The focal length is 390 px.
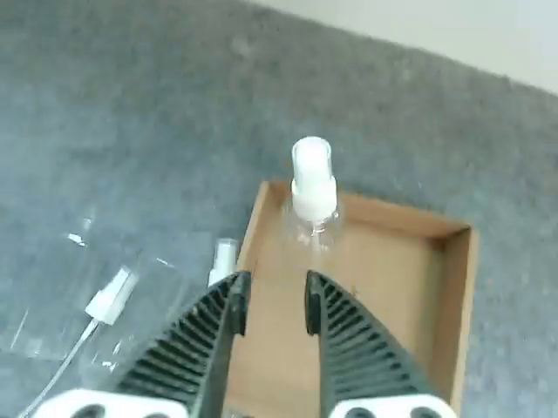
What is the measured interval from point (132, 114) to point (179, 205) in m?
0.10

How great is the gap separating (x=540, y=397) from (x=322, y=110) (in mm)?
271

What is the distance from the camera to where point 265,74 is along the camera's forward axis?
0.36m

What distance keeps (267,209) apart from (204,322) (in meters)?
0.20

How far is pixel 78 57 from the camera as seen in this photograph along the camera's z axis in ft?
1.21

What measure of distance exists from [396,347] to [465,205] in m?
0.25

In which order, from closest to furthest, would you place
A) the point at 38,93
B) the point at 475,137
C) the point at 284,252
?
the point at 284,252 → the point at 475,137 → the point at 38,93

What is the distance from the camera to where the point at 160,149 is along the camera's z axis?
337 millimetres

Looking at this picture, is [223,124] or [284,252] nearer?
[284,252]

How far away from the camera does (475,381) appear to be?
27.3 cm

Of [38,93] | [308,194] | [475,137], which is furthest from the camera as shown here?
[38,93]

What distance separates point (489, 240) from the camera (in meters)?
0.30

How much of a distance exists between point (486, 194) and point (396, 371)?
10.62 inches

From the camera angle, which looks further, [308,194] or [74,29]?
[74,29]

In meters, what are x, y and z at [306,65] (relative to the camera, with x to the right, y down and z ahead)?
(0.016, -0.131, 0.358)

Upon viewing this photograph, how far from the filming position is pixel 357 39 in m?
0.36

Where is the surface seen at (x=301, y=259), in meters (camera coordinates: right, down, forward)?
(0.009, 0.038, 0.302)

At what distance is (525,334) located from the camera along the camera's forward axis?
282 millimetres

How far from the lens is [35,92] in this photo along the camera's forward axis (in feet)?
1.18

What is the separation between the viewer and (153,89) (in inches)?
14.02

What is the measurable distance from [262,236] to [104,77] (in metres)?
0.21

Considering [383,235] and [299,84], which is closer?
[383,235]

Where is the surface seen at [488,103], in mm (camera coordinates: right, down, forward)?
(172, -92, 341)
